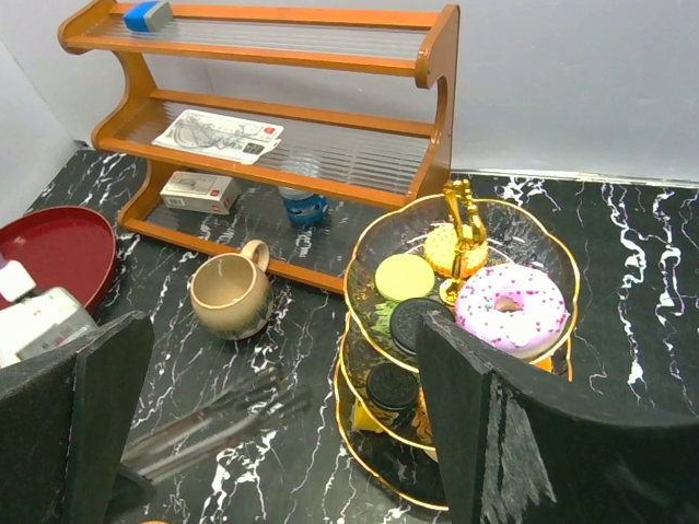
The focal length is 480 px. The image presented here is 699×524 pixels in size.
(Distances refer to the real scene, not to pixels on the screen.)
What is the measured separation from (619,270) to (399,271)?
388 mm

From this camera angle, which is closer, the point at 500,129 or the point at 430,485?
the point at 430,485

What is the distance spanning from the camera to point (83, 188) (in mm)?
858

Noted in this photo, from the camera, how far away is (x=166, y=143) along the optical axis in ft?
2.122

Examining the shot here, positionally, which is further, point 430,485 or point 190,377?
point 190,377

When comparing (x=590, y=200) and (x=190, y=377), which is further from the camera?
(x=590, y=200)

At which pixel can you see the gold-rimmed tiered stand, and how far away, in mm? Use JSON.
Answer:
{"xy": [509, 235], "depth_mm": 363}

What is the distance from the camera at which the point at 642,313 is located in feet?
1.909

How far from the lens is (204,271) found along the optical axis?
1.927 ft

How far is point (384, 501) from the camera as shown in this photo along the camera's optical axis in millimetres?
482

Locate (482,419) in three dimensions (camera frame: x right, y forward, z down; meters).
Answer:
(0.027, 0.098, 0.032)

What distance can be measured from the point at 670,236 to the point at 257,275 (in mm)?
528

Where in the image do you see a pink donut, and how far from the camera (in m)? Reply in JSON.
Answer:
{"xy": [505, 309], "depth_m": 0.314}

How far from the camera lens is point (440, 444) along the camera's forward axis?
0.410 ft

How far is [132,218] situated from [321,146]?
36.3 centimetres

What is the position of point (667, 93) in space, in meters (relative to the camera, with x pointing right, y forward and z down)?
(0.394, 0.627, -0.210)

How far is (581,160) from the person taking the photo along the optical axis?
0.725 meters

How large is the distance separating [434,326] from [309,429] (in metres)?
0.443

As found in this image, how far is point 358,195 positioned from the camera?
53.5 cm
